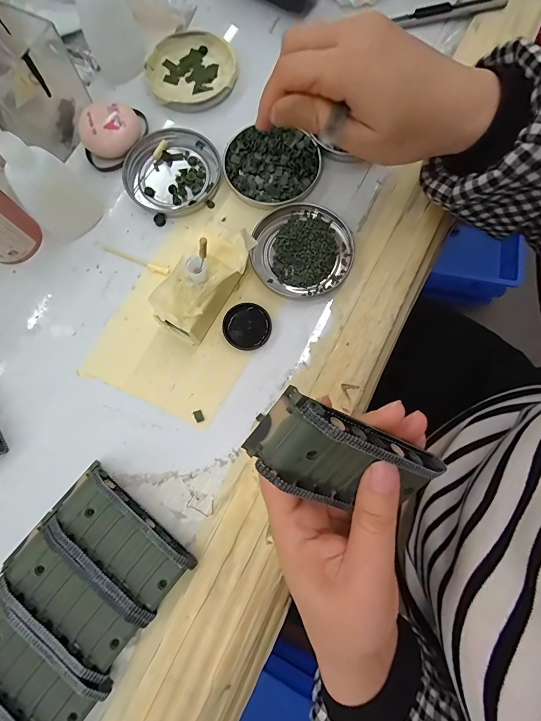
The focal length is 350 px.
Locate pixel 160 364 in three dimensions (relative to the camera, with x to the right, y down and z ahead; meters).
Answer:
(-0.082, 0.003, 0.263)

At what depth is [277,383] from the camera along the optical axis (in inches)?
10.19

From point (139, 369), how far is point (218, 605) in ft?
0.55

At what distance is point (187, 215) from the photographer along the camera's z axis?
0.947 feet

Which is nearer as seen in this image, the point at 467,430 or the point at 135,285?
the point at 135,285

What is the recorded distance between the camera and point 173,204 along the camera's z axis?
29.1 cm

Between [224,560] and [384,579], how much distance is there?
114 mm

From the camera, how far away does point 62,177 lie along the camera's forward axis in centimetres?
25.0

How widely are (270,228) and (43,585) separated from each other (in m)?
0.30

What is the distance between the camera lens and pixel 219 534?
0.24 m

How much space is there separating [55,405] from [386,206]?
29.9 centimetres

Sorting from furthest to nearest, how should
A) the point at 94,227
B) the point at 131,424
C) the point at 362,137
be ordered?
the point at 94,227
the point at 131,424
the point at 362,137

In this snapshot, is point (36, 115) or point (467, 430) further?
point (467, 430)

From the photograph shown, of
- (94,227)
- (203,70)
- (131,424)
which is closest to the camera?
(131,424)

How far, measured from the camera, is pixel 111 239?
286 millimetres

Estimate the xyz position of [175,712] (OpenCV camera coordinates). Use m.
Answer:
(-0.057, 0.212, 0.211)

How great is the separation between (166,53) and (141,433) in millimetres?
341

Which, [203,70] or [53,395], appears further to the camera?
[203,70]

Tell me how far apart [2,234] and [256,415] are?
227 millimetres

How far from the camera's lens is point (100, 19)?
27.9 cm

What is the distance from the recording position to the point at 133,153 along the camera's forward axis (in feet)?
0.96

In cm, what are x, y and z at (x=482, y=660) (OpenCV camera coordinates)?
(10.6, 15.1, 17.6)

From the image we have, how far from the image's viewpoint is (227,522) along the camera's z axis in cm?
23.7
